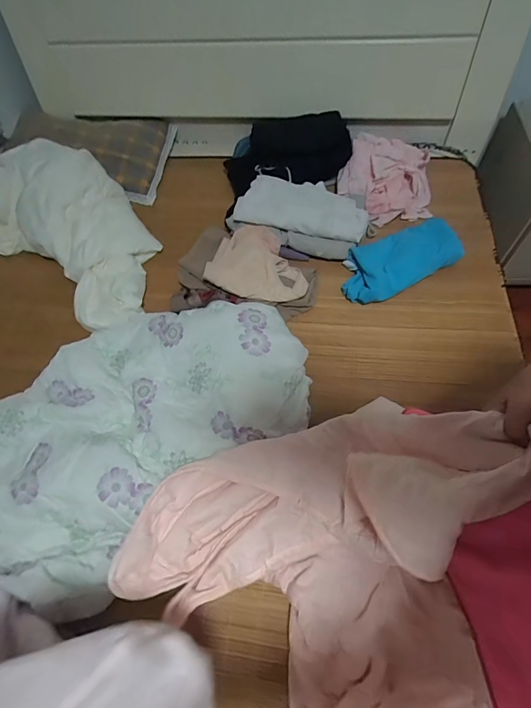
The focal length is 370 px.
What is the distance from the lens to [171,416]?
2.374 feet

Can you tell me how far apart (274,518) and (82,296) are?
2.408 feet

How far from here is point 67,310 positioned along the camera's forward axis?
958 millimetres

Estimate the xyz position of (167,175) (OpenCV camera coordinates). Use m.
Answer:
(-0.318, -0.580, 1.198)

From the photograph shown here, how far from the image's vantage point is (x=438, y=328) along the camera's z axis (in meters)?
0.86

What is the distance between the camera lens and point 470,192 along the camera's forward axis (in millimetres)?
1091

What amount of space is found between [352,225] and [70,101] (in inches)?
41.56

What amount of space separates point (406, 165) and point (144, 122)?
2.806 feet

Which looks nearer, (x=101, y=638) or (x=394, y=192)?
(x=101, y=638)

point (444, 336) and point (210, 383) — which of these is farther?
point (444, 336)

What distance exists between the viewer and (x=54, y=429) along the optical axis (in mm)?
736

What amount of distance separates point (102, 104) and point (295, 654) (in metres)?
1.59

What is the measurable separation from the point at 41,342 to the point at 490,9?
1.32 m

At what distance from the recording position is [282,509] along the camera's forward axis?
2.036 feet

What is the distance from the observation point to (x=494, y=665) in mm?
489

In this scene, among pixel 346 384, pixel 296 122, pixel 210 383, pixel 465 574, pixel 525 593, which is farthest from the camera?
pixel 296 122

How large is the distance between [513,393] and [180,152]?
4.283 feet

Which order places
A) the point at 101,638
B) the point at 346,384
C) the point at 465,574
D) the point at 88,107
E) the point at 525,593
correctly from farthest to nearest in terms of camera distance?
the point at 88,107
the point at 346,384
the point at 465,574
the point at 525,593
the point at 101,638

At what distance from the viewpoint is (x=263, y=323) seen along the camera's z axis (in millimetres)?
812

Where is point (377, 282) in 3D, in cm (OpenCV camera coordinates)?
(28.3, -17.9, 92.9)

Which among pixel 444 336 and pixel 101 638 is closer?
pixel 101 638

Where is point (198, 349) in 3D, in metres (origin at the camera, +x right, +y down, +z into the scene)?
(-0.143, -0.009, 0.785)

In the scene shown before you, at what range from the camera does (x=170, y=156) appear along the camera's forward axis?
1242 millimetres
